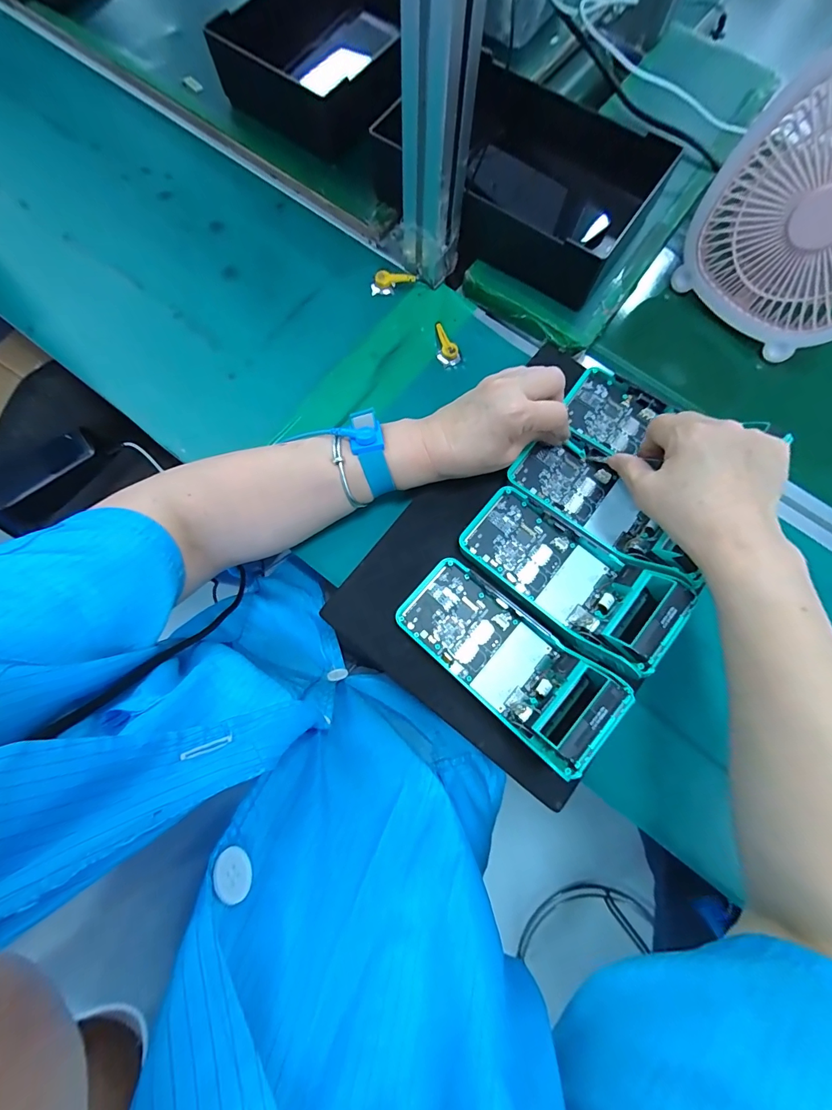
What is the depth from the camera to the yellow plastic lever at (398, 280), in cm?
42.8
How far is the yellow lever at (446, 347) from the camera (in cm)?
41.9
